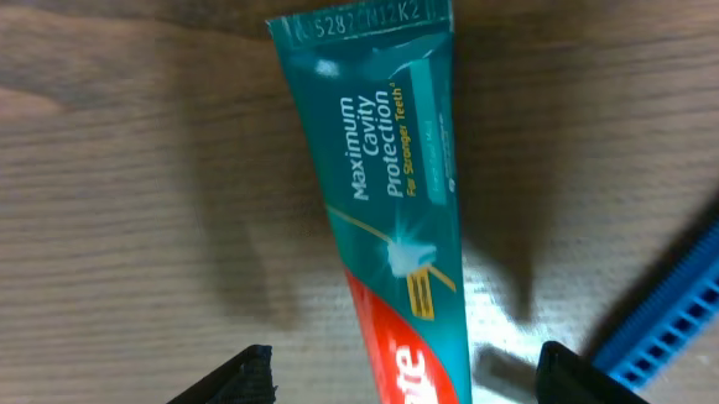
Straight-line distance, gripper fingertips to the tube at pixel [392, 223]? 37 millimetres
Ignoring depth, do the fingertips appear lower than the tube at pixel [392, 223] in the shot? yes
